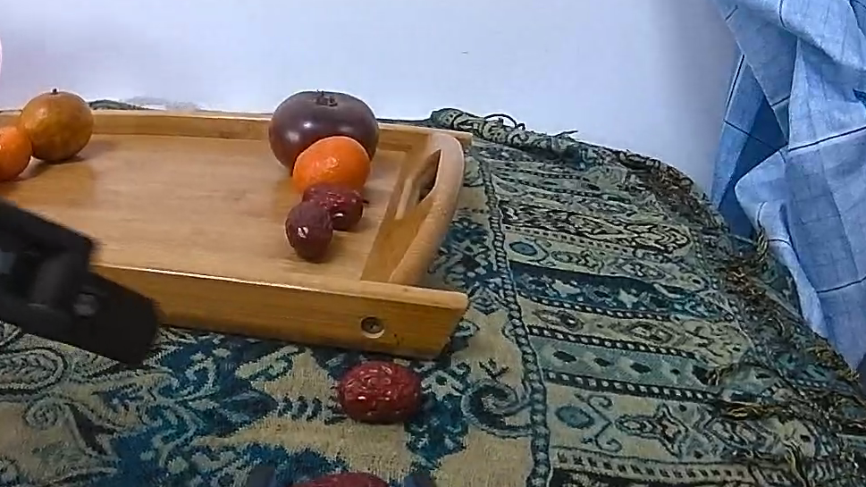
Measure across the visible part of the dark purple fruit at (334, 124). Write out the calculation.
Actual size: about 6.3 cm
Opposite edges: (268, 135), (375, 118)
Size in pixels = sqrt((375 - 268)^2 + (135 - 118)^2) = 108 px
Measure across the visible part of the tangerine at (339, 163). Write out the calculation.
Actual size: about 4.0 cm
Opposite edges: (294, 165), (370, 162)
Size in pixels = sqrt((370 - 294)^2 + (165 - 162)^2) = 76 px
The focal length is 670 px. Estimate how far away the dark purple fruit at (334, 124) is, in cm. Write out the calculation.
Distance = focal length * actual size / size in pixels = 670 * 6.3 / 108 = 39.1 cm
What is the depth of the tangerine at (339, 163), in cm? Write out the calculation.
Distance = focal length * actual size / size in pixels = 670 * 4.0 / 76 = 35.3 cm
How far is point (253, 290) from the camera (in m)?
0.234
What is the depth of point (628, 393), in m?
0.229
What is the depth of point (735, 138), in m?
0.568
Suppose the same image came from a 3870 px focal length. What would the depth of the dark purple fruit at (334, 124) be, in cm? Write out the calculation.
Distance = focal length * actual size / size in pixels = 3870 * 6.3 / 108 = 225.8 cm
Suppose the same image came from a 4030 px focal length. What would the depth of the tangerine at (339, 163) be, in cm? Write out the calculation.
Distance = focal length * actual size / size in pixels = 4030 * 4.0 / 76 = 212.1 cm
